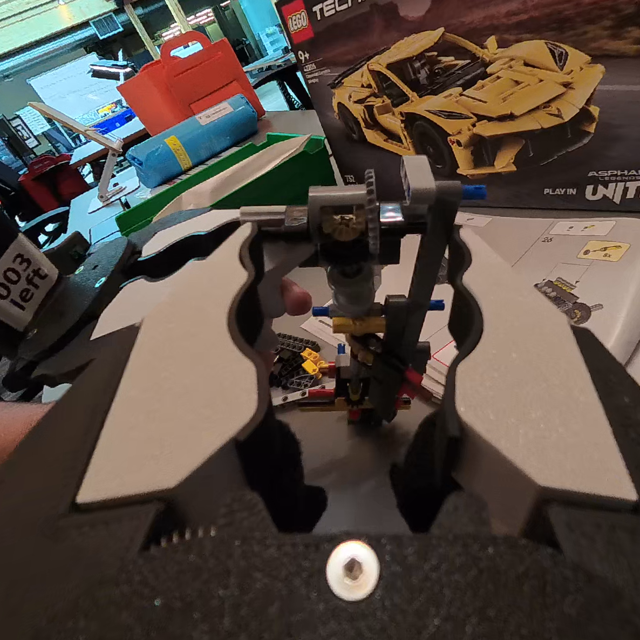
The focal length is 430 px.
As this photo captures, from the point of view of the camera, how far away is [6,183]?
2902mm

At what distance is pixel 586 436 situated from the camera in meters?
0.067

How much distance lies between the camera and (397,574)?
53 millimetres

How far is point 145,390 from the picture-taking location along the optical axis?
0.269ft

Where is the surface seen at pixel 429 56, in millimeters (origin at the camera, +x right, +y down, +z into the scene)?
(105, -252, 376)

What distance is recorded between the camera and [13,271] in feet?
0.727

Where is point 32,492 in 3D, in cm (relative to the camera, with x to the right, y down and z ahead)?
(-4.0, 2.3, 6.9)

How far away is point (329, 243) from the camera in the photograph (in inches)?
5.75

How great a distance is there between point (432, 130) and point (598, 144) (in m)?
0.163

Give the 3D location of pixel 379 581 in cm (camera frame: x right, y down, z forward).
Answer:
(0.7, 2.9, 5.3)

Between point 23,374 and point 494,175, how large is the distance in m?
0.408

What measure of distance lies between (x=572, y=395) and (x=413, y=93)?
1.395 ft

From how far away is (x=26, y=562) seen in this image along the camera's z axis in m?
0.062

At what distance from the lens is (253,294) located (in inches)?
4.22

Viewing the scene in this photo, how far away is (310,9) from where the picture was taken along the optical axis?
439 millimetres
